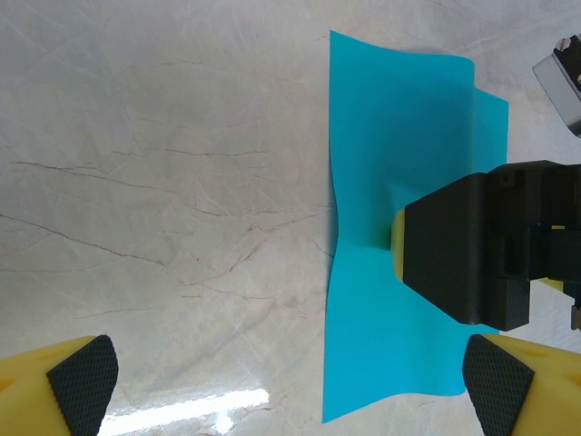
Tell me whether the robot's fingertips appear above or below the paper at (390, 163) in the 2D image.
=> below
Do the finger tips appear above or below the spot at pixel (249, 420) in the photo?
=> above
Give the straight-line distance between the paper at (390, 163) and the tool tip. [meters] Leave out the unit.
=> 0.139
